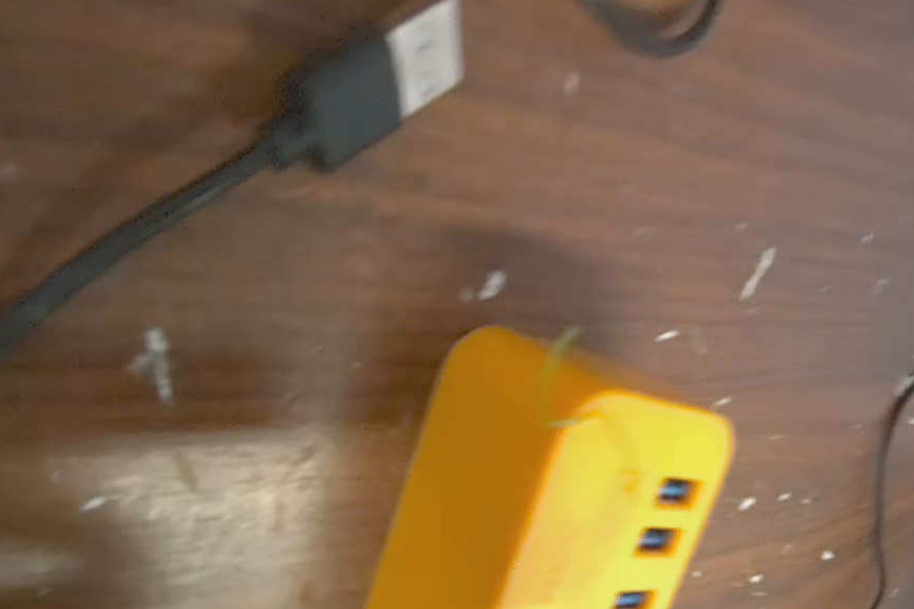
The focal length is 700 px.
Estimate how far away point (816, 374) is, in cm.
20.0
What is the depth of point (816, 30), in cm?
14.6
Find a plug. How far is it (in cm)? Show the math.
Location: (380, 77)
Edges: (272, 147), (460, 26)
Apparent size = sqrt((460 - 272)**2 + (147 - 26)**2) = 224 px
Real size ~ 3.2 cm
Distance from the camera = focal length * real size / apparent size = 700 * 3.2 / 224 = 10.0 cm
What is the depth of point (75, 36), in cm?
7.8
